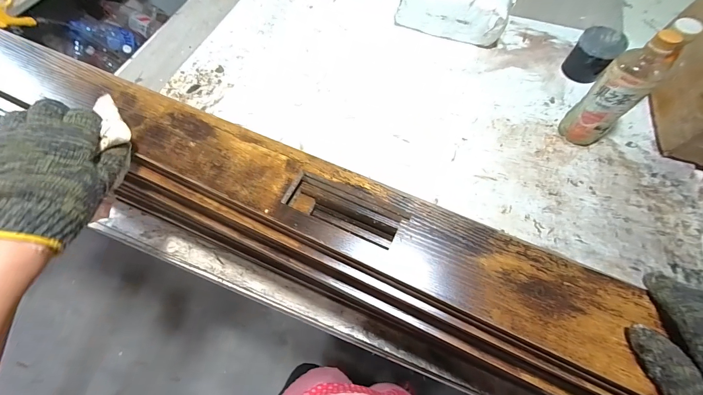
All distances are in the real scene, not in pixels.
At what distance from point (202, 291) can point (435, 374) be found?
1192 mm

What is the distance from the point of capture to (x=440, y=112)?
2.025 feet

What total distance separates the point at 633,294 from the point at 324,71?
650 mm

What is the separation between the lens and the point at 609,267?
47.7cm

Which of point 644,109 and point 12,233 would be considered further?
point 644,109

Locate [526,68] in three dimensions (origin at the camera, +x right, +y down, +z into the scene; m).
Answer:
(0.400, -0.296, 0.680)

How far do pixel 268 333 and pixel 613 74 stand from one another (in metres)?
1.377

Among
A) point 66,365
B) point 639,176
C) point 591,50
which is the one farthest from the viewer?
point 66,365

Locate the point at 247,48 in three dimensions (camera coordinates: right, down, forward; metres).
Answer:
(-0.257, -0.369, 0.736)

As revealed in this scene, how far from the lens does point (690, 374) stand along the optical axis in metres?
0.210

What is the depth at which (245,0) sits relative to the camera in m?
0.806

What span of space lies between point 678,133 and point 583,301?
1.744ft

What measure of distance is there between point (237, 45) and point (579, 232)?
830 millimetres

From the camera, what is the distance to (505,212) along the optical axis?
0.520 meters

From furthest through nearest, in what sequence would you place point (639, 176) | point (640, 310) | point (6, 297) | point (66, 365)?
point (66, 365)
point (639, 176)
point (640, 310)
point (6, 297)

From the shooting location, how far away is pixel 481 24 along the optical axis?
657 mm

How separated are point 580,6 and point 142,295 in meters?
1.855

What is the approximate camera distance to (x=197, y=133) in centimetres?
34.9

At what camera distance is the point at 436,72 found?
2.227ft

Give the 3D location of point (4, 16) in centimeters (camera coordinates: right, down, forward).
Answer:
(-101.2, -53.0, 86.9)

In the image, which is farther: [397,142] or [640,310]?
[397,142]

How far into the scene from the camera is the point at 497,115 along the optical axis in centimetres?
61.7

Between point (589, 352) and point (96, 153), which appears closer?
point (589, 352)
